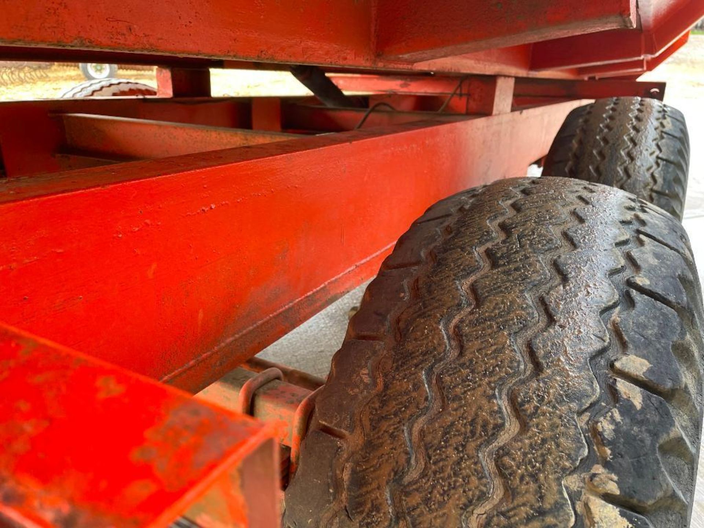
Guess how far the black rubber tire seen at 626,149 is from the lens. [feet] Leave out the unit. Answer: 6.5
